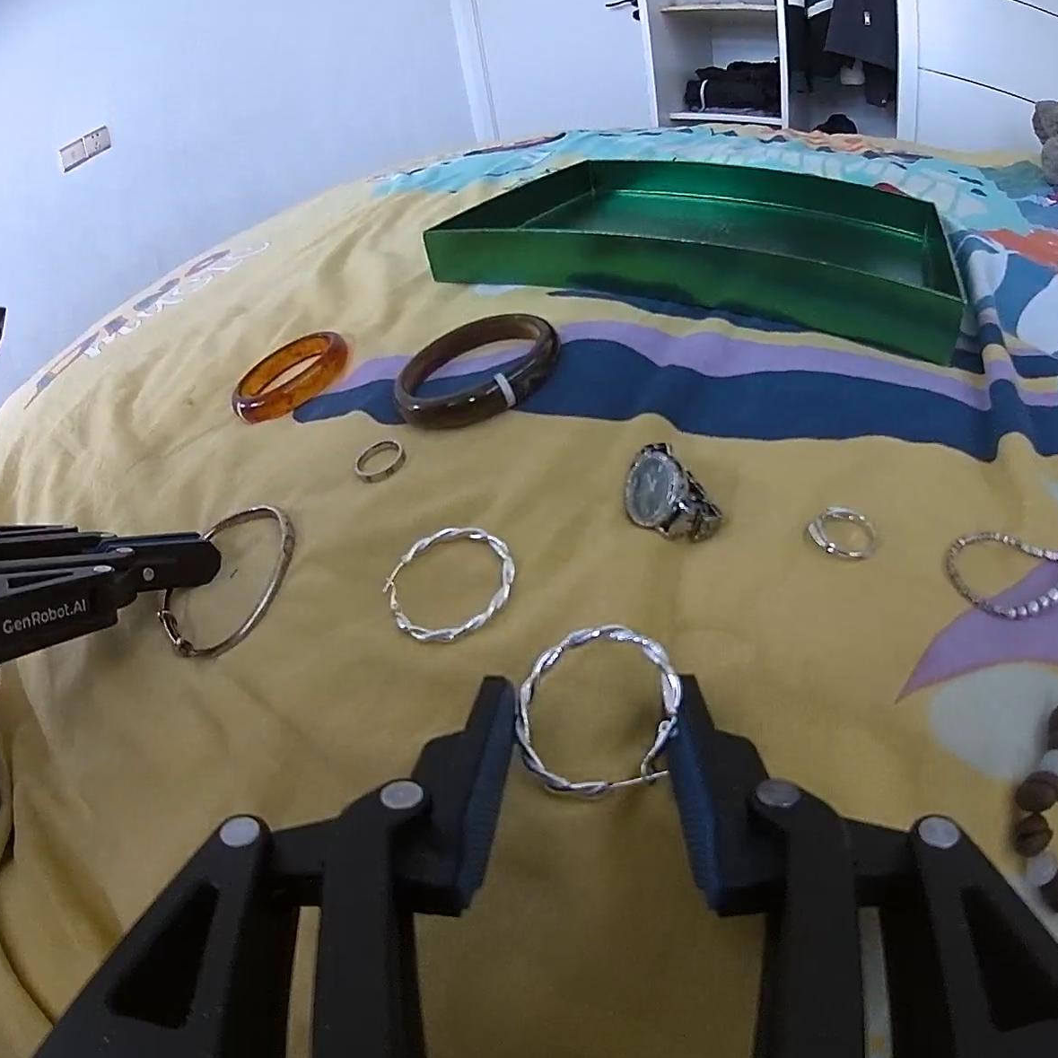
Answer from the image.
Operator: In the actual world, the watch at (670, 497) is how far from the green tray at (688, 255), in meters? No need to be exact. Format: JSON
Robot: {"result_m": 0.14}
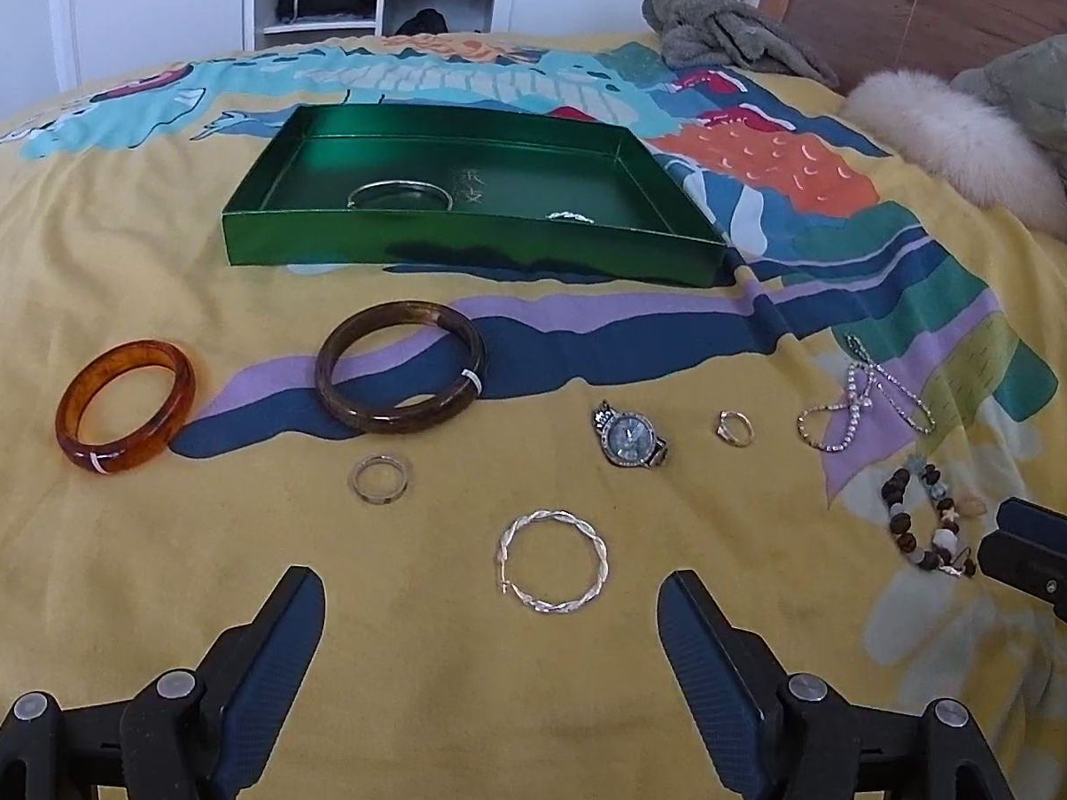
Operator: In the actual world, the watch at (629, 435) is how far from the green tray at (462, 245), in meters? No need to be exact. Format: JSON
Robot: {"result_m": 0.14}
